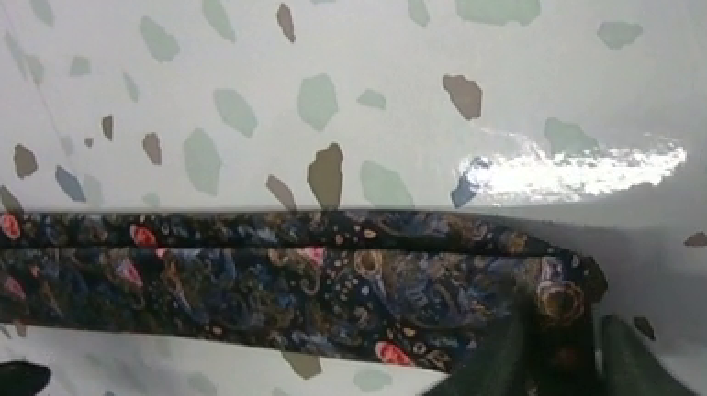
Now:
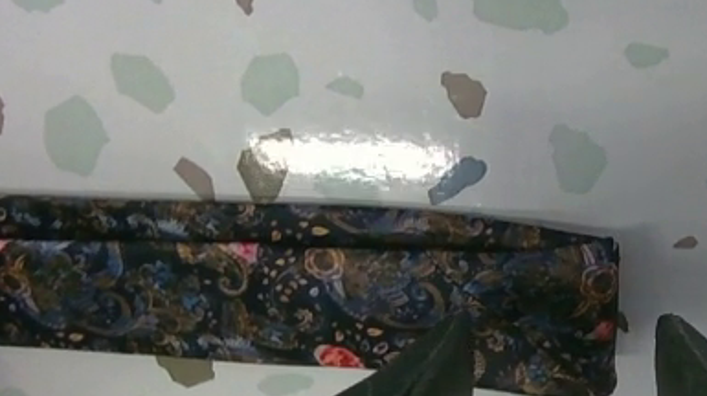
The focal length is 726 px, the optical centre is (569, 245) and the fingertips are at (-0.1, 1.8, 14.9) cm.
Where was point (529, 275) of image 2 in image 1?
[505, 282]
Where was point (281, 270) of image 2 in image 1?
[338, 271]
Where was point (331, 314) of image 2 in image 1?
[380, 312]
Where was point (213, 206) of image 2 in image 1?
[292, 215]
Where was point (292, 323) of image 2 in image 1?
[353, 321]
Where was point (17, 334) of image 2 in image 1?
[182, 327]
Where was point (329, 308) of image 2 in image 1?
[378, 307]
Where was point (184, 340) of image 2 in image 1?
[283, 335]
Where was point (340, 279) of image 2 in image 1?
[381, 279]
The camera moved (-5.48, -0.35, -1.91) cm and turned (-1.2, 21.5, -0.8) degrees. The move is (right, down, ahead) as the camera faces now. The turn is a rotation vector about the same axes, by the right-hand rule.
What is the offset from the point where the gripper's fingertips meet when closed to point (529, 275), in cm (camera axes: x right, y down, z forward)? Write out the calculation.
Match in image 1: (505, 282)
Lens distortion: small
Corrected for the turn = (505, 282) rotated by (1.2, -21.5, 0.8) degrees = (206, 267)
Disparity in x = 206 - 529 = -323 px
Pixels from centre = 206 - 569 = -363 px
Depth = (focal length * move right - pixels from centre * move ahead) / disparity = (726 * (-5.48) - (-363) * (-1.91)) / (-323) = (-3978.48 - 693.33) / (-323) = -4671.81 / (-323) = 14.5 cm
Right of the camera = (x - centre x) * depth / focal length = (529 - 569) * 14.5 / 726 = -0.8 cm
Down from the camera = (y - centre y) * depth / focal length = (275 - 245) * 14.5 / 726 = 0.6 cm
Offset = (right, down, depth) - fingertips = (-0.8, 0.6, 14.5) - (-0.1, 1.8, 14.9) = (-0.7, -1.2, -0.4) cm
Is that point where the fingertips would close? maybe
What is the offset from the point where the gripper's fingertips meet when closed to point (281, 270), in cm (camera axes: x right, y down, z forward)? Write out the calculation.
Match in image 1: (338, 271)
Lens distortion: small
Corrected for the turn = (338, 271) rotated by (1.2, -21.5, 0.8) degrees = (-22, 254)
Disparity in x = -22 - 281 = -303 px
Pixels from centre = -22 - 569 = -591 px
Depth = (focal length * move right - pixels from centre * move ahead) / disparity = (726 * (-5.48) - (-591) * (-1.91)) / (-303) = (-3978.48 - 1128.81) / (-303) = -5107.29 / (-303) = 16.9 cm
Right of the camera = (x - centre x) * depth / focal length = (281 - 569) * 16.9 / 726 = -6.7 cm
Down from the camera = (y - centre y) * depth / focal length = (270 - 245) * 16.9 / 726 = 0.6 cm
Offset = (right, down, depth) - fingertips = (-6.7, 0.6, 16.9) - (-0.1, 1.8, 14.9) = (-6.6, -1.2, 2.0) cm
Is that point where the fingertips would close? no
